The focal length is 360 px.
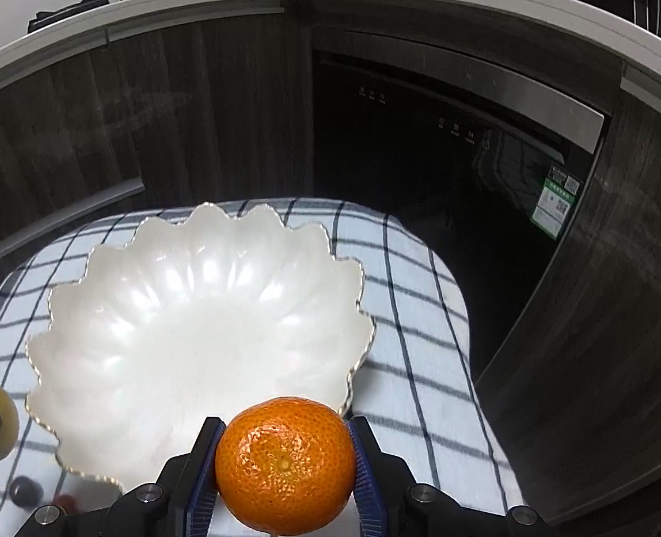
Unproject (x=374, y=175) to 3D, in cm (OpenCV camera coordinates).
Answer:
(8.8, -18.4, 68.0)

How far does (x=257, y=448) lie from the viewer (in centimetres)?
8.3

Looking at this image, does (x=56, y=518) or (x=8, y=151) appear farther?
(x=8, y=151)

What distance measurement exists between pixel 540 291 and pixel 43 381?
1.857 ft

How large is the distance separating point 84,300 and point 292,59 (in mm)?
669

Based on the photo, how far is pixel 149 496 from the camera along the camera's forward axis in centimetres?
5.8

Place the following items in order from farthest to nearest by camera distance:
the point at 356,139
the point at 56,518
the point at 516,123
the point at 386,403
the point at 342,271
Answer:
the point at 356,139 → the point at 516,123 → the point at 342,271 → the point at 386,403 → the point at 56,518

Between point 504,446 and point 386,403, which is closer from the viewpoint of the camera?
point 386,403

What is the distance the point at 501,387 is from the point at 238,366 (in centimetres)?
47.5

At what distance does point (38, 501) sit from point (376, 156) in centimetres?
70.4

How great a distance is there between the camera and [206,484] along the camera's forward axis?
0.073m

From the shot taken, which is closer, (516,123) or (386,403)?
(386,403)

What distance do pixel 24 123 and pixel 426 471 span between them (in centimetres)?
79.3

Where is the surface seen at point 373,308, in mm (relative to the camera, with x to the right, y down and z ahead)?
(41, 38, 336)

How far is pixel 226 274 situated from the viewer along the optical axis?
0.345m

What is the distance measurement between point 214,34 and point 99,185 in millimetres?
389

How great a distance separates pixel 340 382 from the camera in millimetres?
221

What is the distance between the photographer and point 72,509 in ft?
0.538

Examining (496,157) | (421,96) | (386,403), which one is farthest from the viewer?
(421,96)

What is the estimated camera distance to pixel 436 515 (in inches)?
2.29

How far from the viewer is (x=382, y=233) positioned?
1.385ft

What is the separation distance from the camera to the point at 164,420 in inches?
9.21

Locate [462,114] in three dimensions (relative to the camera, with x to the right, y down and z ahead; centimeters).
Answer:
(18.8, -22.2, 44.5)
